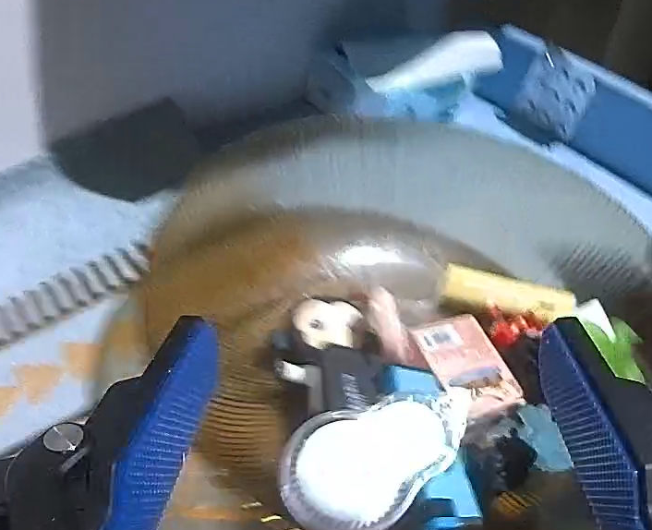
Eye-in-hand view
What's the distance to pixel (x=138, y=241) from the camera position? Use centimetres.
33
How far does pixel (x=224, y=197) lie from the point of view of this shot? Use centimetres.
29
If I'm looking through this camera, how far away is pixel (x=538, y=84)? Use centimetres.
50
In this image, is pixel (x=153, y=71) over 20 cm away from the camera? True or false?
true
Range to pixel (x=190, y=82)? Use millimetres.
391
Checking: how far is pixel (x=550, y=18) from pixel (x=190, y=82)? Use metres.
0.63
